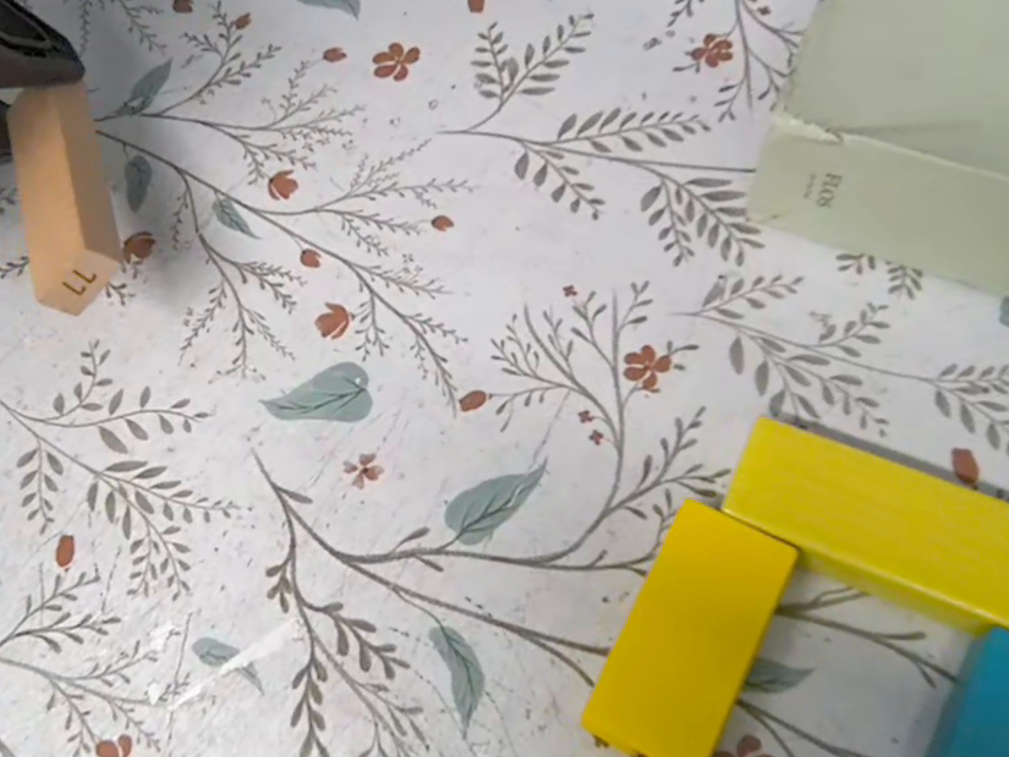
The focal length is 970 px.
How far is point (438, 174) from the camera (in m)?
0.325
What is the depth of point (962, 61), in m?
0.259
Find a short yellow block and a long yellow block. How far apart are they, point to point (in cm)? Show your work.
Short yellow block: pixel (680, 658), depth: about 23.6 cm
Long yellow block: pixel (979, 561), depth: about 23.3 cm
Difference in the image plane: about 7.5 cm
Depth difference = 23.6 - 23.3 = 0.3 cm
Total distance = sqrt(difference in the image plane^2 + depth difference^2) = sqrt(7.5^2 + 0.3^2) = 7.5 cm
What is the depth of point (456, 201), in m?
0.320
